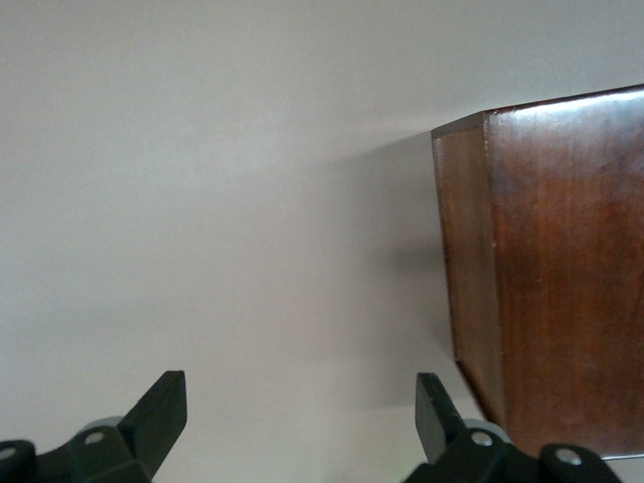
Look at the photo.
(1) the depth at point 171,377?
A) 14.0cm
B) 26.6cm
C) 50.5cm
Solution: A)
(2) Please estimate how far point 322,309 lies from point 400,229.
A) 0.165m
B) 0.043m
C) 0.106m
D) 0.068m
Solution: A)
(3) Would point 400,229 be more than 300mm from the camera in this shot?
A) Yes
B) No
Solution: A)
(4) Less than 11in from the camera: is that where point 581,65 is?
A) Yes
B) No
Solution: B)
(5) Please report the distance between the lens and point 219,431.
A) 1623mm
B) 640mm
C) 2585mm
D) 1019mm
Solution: B)
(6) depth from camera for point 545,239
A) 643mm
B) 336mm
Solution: B)
